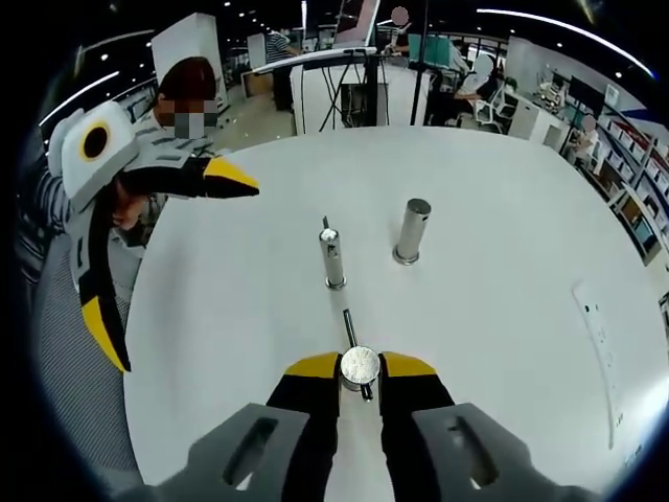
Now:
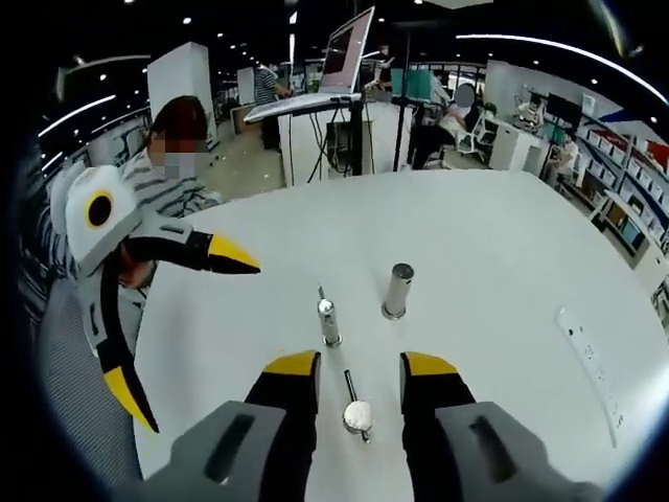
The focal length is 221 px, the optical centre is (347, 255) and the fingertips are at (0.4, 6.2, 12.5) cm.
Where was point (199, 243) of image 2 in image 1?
[195, 166]
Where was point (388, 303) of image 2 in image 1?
[400, 247]
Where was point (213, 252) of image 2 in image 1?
[210, 173]
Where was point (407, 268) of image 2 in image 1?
[423, 203]
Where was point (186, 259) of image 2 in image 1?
[182, 188]
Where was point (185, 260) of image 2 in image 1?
[181, 189]
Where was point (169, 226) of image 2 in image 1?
[166, 155]
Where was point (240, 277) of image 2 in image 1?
[239, 204]
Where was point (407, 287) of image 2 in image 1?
[422, 226]
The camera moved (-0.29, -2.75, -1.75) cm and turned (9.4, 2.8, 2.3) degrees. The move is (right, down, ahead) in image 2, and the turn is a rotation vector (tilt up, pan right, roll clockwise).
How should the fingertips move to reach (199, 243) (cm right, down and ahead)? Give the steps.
Match in image 1: (195, 166)
Lens distortion: too large to triangulate
Estimated depth ≈ 15.3 cm
Right of the camera ≈ -12.3 cm
Down from the camera ≈ -1.0 cm
Offset = (right, down, depth) - fingertips = (-12.3, -1.0, 15.3) - (0.4, 6.2, 12.5) = (-12.7, -7.2, 2.8) cm
Between the fingers? no
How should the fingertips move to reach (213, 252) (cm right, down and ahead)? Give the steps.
Match in image 1: (210, 173)
Lens distortion: too large to triangulate
Estimated depth ≈ 15.4 cm
Right of the camera ≈ -10.8 cm
Down from the camera ≈ -0.2 cm
Offset = (right, down, depth) - fingertips = (-10.8, -0.2, 15.4) - (0.4, 6.2, 12.5) = (-11.2, -6.4, 2.9) cm
Between the fingers? no
